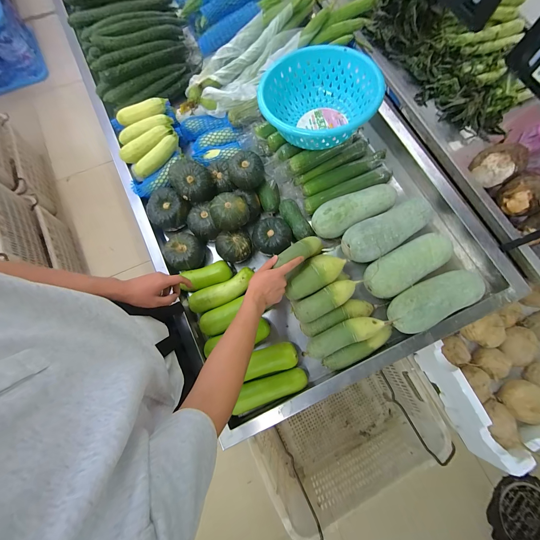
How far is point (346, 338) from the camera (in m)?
0.616
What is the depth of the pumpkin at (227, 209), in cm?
71.3
